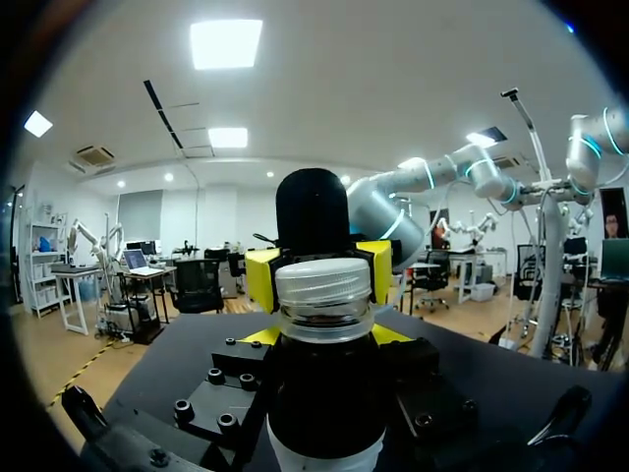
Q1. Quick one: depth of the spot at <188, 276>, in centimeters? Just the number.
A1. 151.6

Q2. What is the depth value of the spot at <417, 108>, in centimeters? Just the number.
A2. 175.6

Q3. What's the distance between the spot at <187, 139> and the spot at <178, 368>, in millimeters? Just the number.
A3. 2642

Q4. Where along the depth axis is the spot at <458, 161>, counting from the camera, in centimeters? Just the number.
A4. 53.7

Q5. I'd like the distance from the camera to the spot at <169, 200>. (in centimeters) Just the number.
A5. 313.2

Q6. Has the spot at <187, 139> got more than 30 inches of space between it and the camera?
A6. yep

